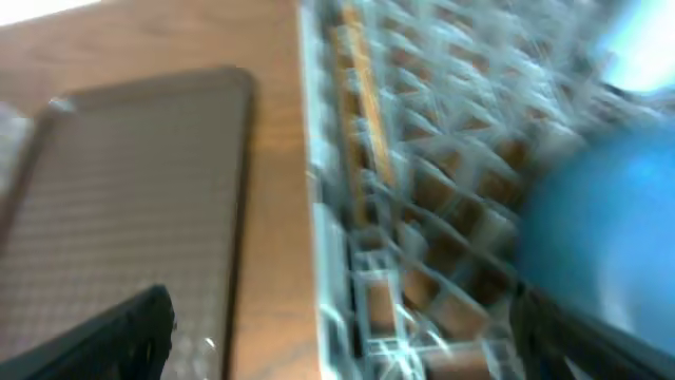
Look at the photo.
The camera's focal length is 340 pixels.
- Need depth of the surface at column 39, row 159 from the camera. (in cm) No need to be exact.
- 43 cm.
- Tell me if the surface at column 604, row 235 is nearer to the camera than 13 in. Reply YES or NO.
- YES.
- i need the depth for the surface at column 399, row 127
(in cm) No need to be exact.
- 33 cm.
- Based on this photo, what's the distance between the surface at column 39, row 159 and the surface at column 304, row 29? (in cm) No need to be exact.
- 39 cm.
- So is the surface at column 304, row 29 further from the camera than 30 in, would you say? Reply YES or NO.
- NO.
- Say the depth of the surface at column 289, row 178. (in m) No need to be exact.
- 0.35 m.
